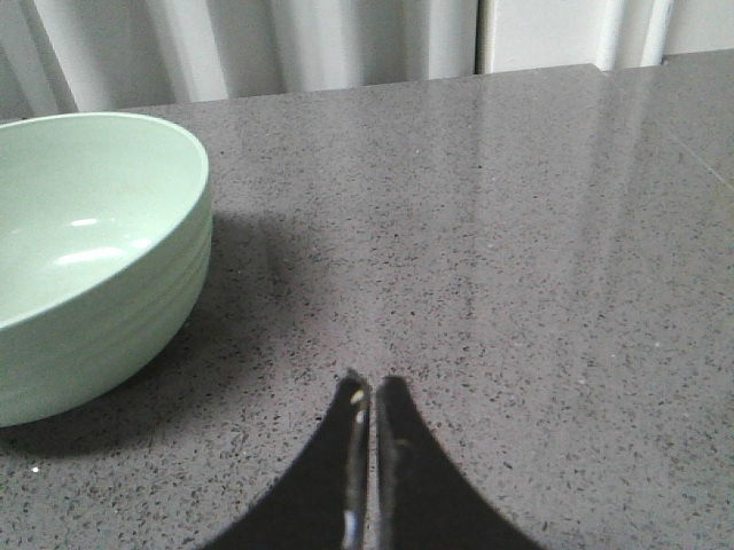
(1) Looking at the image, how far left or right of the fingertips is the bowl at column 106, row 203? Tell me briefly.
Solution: Estimate: 0.16 meters to the left.
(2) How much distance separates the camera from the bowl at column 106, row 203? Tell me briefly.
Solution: It's 0.35 meters away.
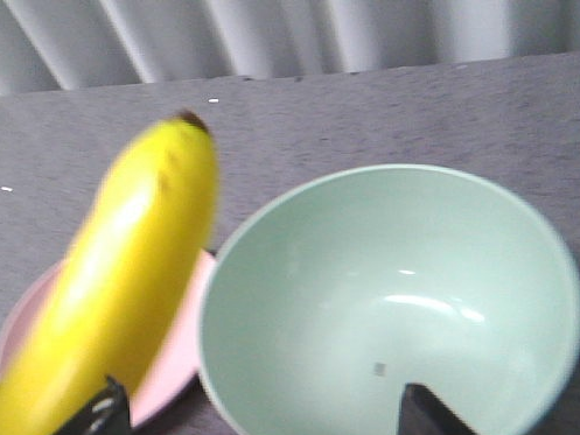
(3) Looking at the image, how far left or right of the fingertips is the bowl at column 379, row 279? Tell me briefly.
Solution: Estimate: 0.08 meters to the right.
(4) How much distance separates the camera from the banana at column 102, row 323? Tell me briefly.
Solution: It's 0.18 meters away.
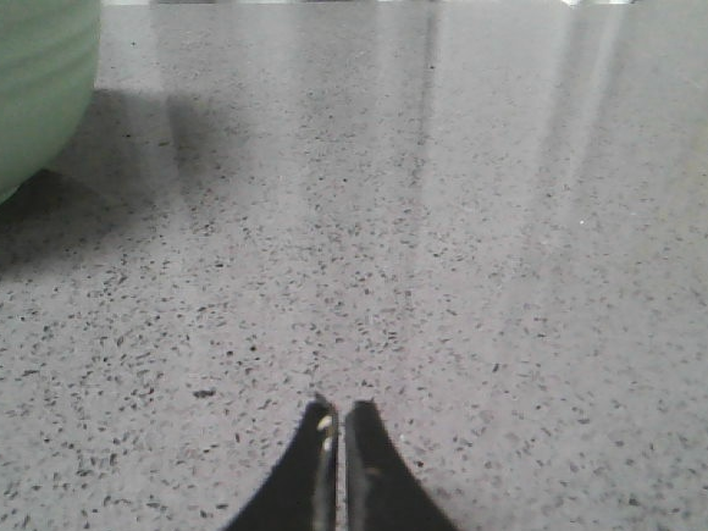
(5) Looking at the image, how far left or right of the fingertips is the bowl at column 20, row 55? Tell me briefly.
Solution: Estimate: 0.10 meters to the left.
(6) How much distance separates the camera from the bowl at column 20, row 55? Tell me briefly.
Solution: It's 0.20 meters away.
